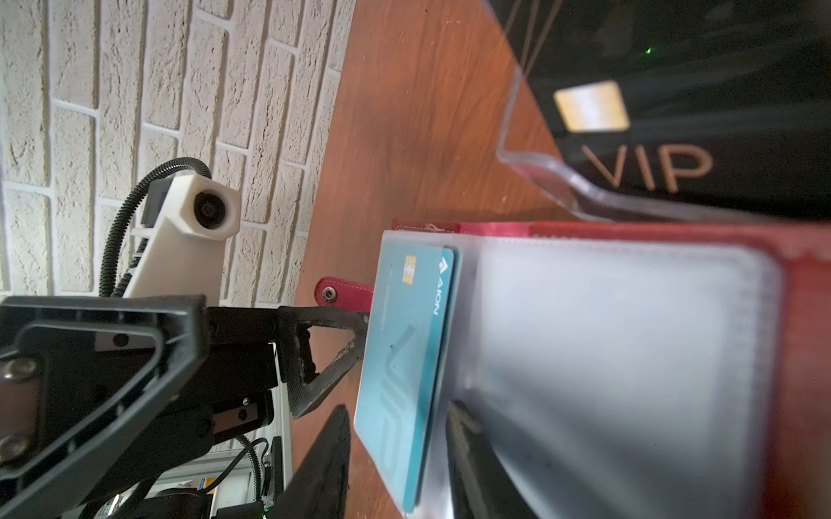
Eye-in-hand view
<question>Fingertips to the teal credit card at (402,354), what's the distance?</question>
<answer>About 0.024 meters</answer>
